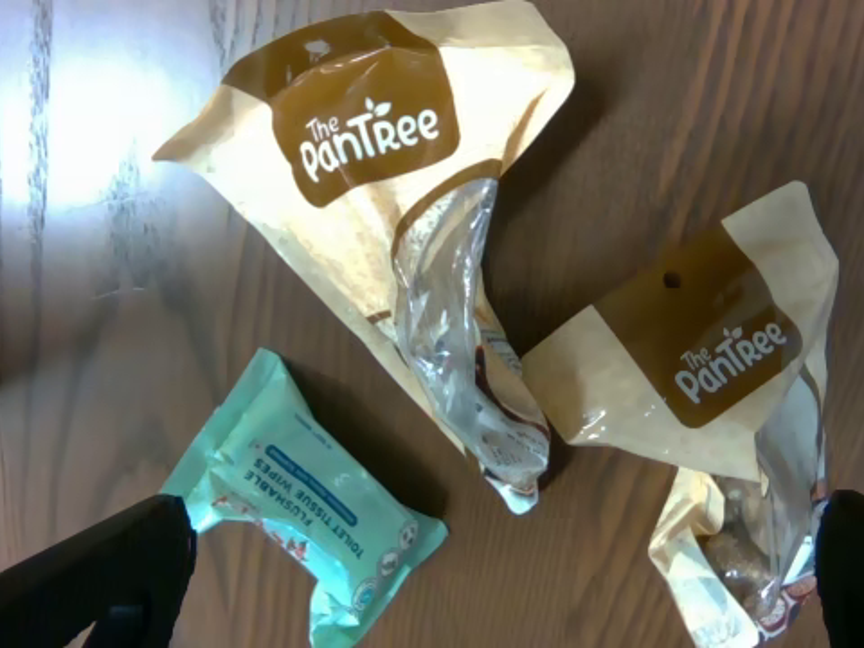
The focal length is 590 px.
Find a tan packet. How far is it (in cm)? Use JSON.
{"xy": [362, 128], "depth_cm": 19.8}
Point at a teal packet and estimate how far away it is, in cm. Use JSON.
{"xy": [267, 474], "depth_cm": 22.9}
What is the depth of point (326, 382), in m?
0.27
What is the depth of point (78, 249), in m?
0.24
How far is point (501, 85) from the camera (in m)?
0.19
